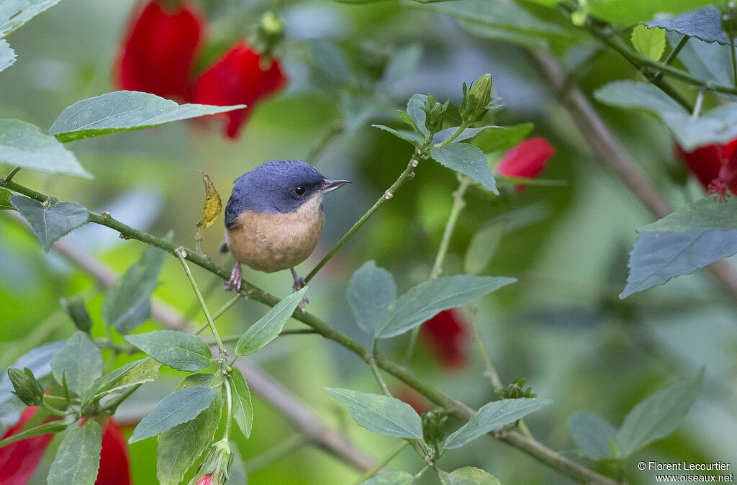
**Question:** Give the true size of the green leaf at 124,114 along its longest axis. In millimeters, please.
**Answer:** Probably 73 millimeters.

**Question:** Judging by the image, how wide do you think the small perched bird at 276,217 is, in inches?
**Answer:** 2.0 inches or so.

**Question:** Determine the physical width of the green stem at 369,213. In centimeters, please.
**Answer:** Close to 0.3 centimeters.

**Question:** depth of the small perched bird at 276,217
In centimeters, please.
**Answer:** It's 52.8 centimeters away.

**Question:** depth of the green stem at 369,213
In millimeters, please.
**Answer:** 412 millimeters.

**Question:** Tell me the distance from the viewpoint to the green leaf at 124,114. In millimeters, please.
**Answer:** It's 395 millimeters away.

